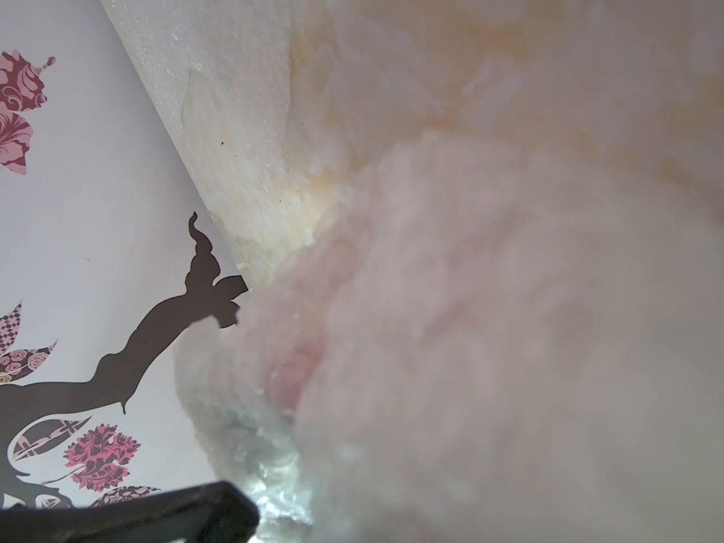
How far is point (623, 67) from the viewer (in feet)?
0.242

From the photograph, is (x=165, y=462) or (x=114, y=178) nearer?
(x=114, y=178)

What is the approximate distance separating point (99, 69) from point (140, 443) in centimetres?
48.6

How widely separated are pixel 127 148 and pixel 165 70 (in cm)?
20.9

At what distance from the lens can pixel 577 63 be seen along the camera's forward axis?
0.080 meters

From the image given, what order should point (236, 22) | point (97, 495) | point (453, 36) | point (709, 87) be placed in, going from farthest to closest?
point (97, 495) > point (236, 22) > point (453, 36) > point (709, 87)

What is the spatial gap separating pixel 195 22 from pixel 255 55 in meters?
0.082

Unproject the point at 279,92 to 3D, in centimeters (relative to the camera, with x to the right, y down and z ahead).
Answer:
(-4.4, -9.0, 19.7)

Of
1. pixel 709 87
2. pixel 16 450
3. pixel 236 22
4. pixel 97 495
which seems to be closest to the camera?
pixel 709 87

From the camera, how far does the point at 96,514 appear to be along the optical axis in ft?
0.293

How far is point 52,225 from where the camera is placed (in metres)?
0.472

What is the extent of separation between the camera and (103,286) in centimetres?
50.1

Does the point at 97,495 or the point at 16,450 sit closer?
the point at 16,450

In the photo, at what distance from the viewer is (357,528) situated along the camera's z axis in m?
0.071

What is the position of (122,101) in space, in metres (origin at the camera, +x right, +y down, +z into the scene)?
(-0.326, -0.216, 0.506)

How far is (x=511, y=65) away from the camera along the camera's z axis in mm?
92

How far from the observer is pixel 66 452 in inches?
19.16

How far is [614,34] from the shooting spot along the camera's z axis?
73mm

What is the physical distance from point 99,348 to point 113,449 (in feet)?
0.452

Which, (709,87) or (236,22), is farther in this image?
(236,22)

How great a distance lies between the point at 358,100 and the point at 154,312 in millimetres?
504

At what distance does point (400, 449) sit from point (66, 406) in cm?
57.6

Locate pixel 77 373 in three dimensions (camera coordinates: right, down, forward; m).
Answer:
(-0.377, 0.127, 0.488)
